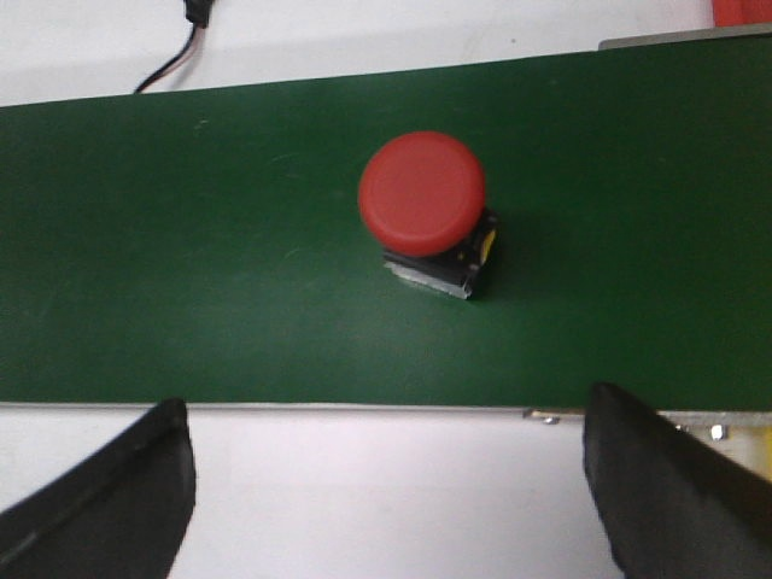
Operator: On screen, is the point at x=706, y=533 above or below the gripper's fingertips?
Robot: Below
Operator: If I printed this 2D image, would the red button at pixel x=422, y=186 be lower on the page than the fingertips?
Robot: No
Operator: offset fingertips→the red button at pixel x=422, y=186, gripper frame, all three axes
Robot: Right by 0.008 m, then up by 0.034 m, then forward by 0.074 m
